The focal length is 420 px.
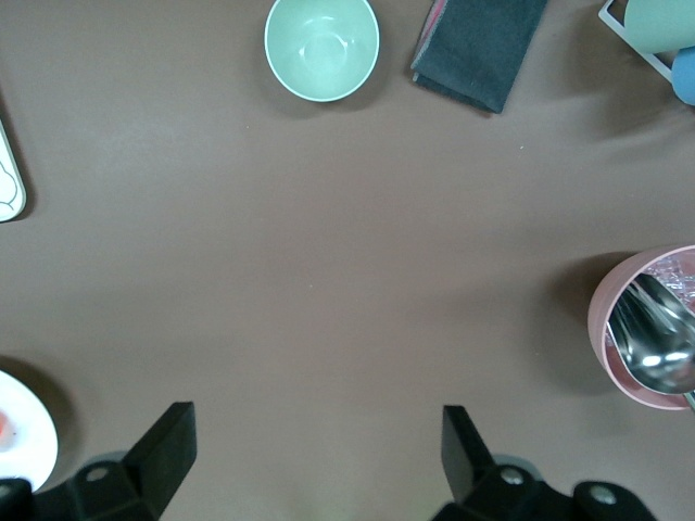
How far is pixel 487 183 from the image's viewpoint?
0.522 meters

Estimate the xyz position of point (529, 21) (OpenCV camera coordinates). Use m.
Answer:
(0.201, -0.270, 0.466)

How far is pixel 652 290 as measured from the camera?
494 millimetres

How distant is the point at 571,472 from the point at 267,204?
1.914 feet

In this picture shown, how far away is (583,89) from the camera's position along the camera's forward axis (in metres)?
0.496

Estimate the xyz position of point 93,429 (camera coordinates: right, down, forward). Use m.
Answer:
(-0.372, 0.243, 0.604)

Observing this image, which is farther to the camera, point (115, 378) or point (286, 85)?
point (115, 378)

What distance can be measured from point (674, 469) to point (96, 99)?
93.5 centimetres

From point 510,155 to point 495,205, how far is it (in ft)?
0.206

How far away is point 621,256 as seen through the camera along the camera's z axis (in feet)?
1.777

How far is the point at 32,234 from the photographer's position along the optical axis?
1.770ft

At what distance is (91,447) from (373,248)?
0.507 m

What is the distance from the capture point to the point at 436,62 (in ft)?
1.527

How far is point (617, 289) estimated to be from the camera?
1.580ft

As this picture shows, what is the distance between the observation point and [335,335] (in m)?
0.569

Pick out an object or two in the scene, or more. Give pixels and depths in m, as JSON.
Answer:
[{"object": "pink pot", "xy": [608, 325], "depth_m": 0.509}, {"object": "dark cloth", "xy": [478, 49], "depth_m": 0.467}, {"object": "plate", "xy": [26, 429], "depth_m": 0.592}, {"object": "green bowl", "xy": [323, 45], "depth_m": 0.476}]

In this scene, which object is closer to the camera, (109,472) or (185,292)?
(109,472)

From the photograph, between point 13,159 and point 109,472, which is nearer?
point 109,472
